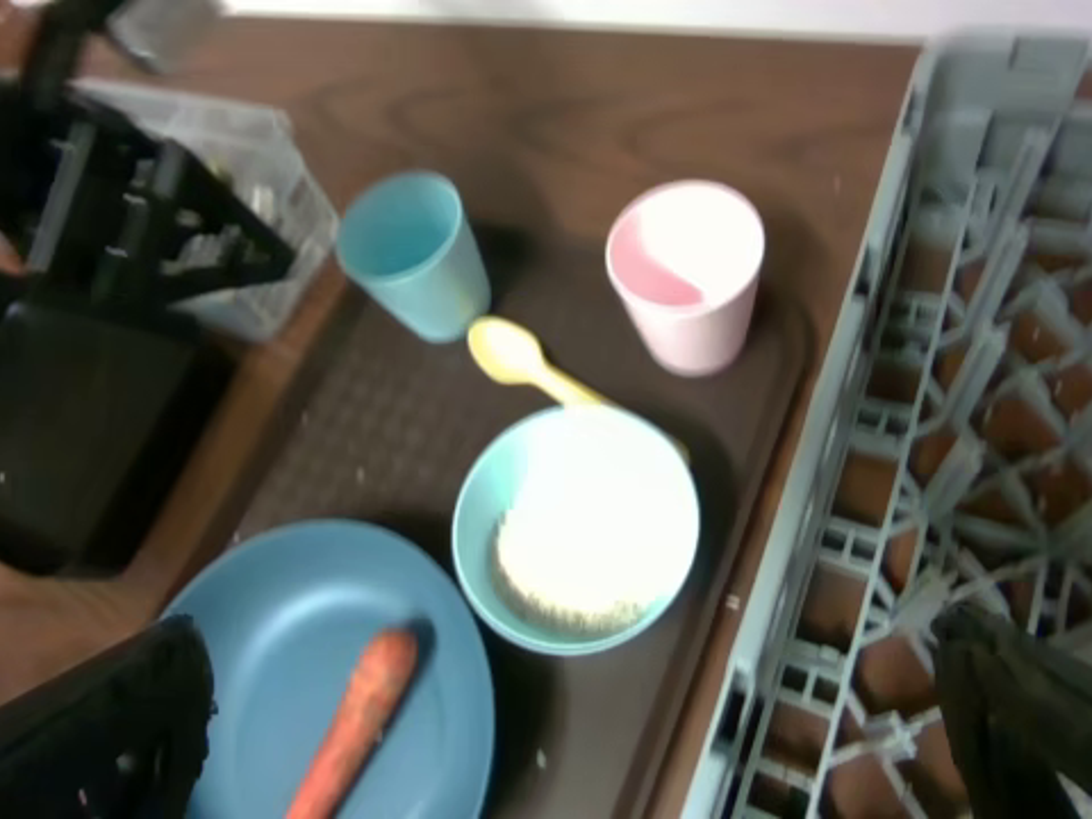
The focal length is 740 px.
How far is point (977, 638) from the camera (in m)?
0.087
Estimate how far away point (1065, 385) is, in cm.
35.7
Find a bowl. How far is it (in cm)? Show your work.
Position in the image: (581, 456)
Edge pixels: (453, 530), (697, 530)
Apparent size = 697 - 453 = 244 px
Actual size ≈ 12.0 cm
Distance = focal length * actual size / apparent size = 740 * 12.0 / 244 = 36.4 cm
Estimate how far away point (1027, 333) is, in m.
0.376
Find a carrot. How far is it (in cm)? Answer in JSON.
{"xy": [390, 656], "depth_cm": 36.6}
